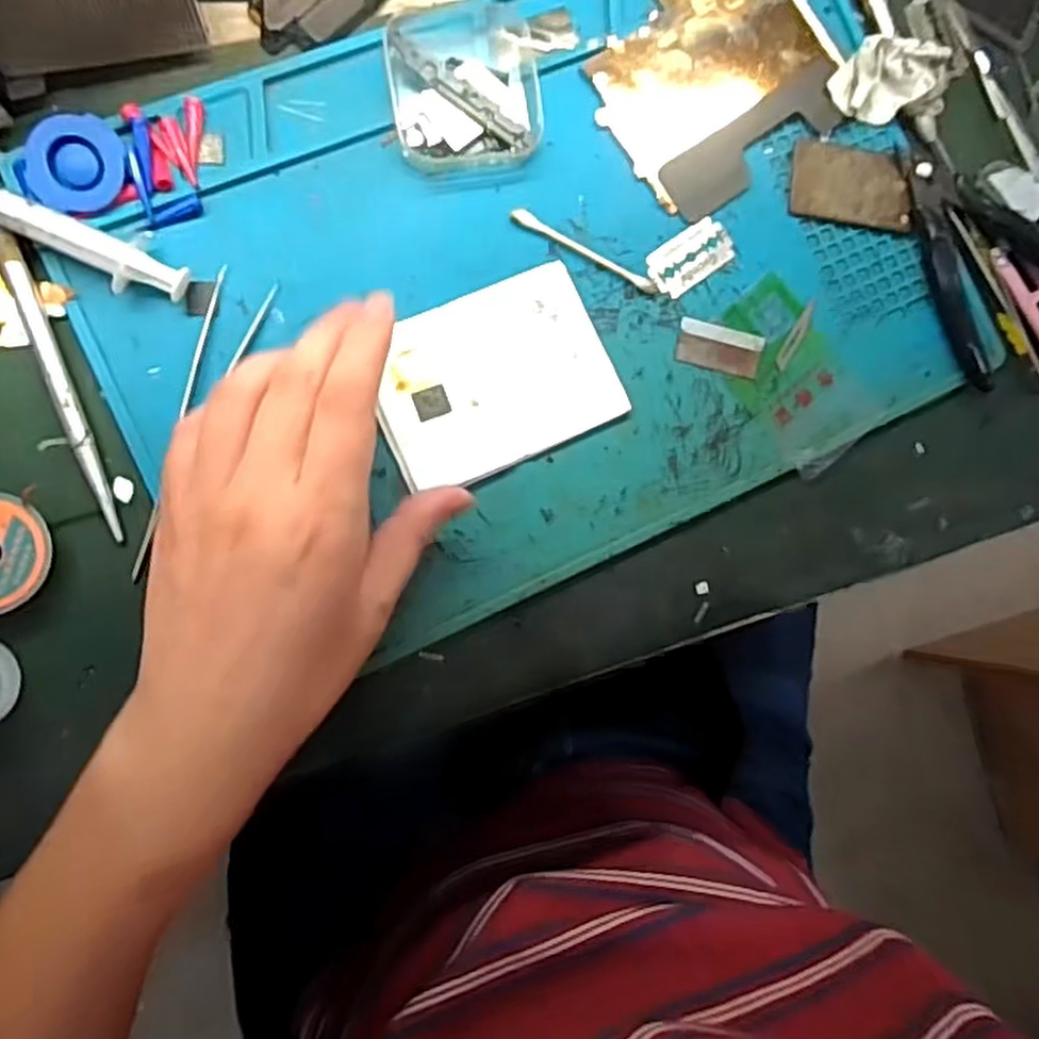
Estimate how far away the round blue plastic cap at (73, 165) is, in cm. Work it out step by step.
Opposite edges: (19, 163), (126, 163)
True size ≈ 4.2 cm
Apparent size = 126 − 19 = 107 px
Focal length ≈ 760 px
Distance from the camera = focal length × true size / apparent size = 760 × 4.2 / 107 = 29.8 cm
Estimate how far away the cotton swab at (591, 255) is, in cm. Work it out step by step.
Opposite edges: (510, 212), (657, 293)
True size ≈ 7.4 cm
Apparent size = √((657 − 510)² + (293 − 212)²) = 168 px
Distance from the camera = focal length × true size / apparent size = 760 × 7.4 / 168 = 33.5 cm
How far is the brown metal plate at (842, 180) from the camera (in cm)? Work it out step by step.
Opposite edges: (790, 177), (911, 198)
True size ≈ 5.8 cm
Apparent size = √((911 − 790)² + (198 − 177)²) = 123 px
Distance from the camera = focal length × true size / apparent size = 760 × 5.8 / 123 = 35.8 cm
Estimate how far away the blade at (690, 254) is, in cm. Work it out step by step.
Opposite edges: (653, 283), (728, 231)
True size ≈ 4.1 cm
Apparent size = √((728 − 653)² + (283 − 231)²) = 91 px
Distance from the camera = focal length × true size / apparent size = 760 × 4.1 / 91 = 34.2 cm
